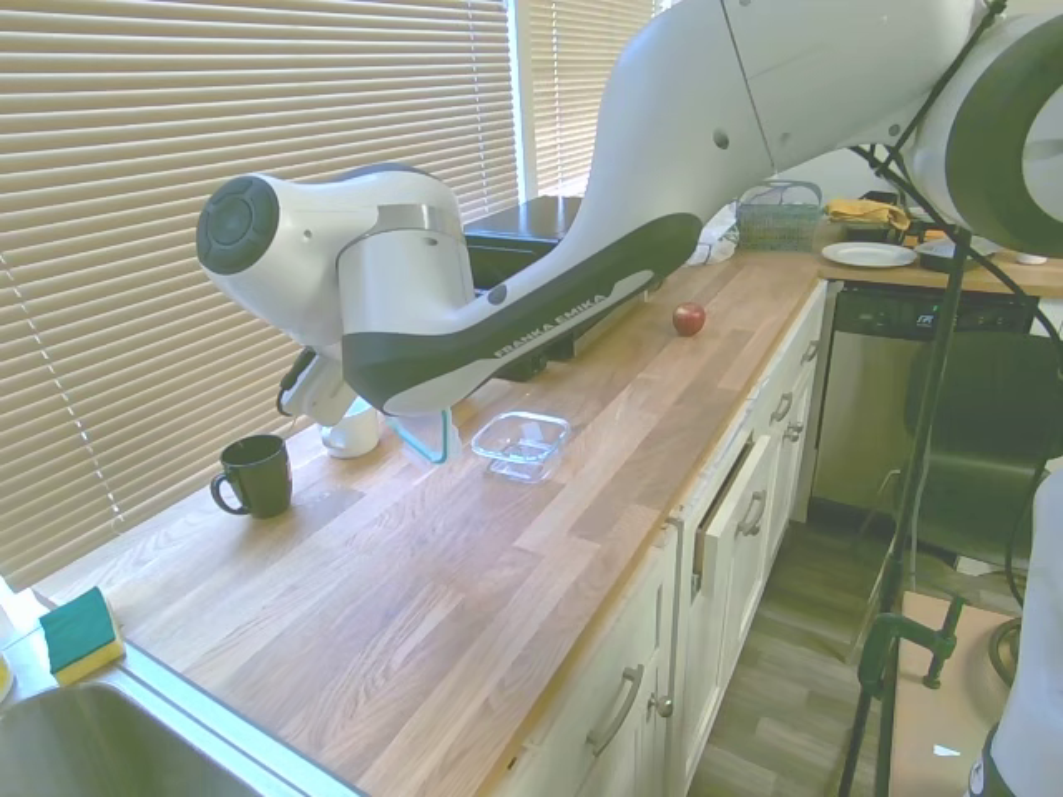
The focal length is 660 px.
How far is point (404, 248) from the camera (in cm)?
44.1
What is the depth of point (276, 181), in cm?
43.1
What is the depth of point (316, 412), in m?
0.610
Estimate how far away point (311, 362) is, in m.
0.585
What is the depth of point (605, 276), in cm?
37.9
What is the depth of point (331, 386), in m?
0.612
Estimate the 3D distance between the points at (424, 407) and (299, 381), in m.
0.188
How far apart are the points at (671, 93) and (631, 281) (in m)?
0.104
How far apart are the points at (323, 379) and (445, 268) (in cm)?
20.3
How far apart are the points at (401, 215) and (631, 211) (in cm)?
16.8
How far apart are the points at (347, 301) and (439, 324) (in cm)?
7.6
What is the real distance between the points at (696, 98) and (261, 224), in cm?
27.4
